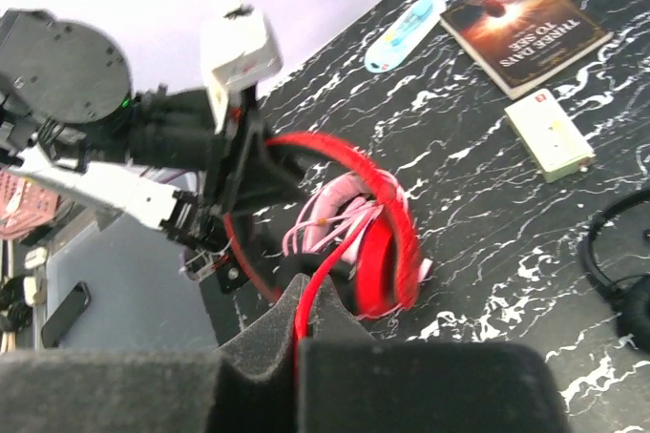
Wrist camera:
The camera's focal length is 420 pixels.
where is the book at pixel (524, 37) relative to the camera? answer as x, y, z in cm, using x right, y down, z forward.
[27.7, -28.3, 59.4]

